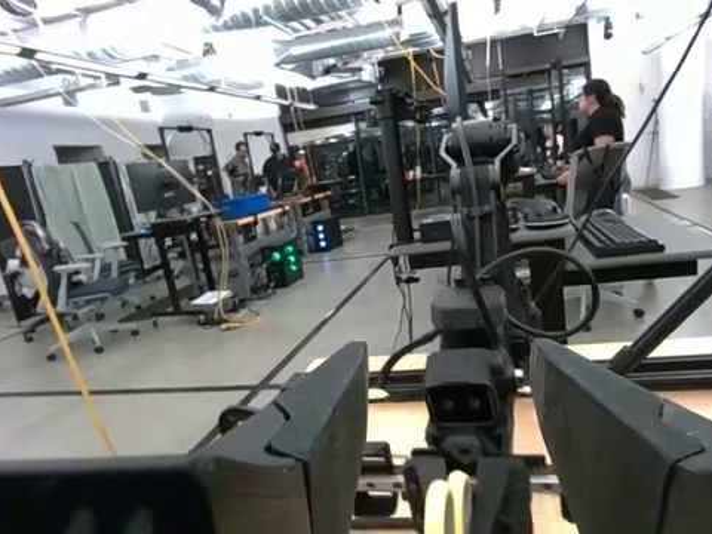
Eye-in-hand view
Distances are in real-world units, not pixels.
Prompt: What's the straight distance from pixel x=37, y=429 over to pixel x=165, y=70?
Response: approx 386.6 cm

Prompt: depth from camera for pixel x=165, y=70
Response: Looks like 531.8 cm.

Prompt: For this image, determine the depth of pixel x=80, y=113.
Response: Pixel x=80, y=113 sits about 537.1 cm away.

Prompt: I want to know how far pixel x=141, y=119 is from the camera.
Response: I'd say 551.3 cm.

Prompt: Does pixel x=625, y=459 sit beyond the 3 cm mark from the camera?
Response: Yes

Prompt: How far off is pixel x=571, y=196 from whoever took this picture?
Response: It's roughly 272.4 cm from the lens.

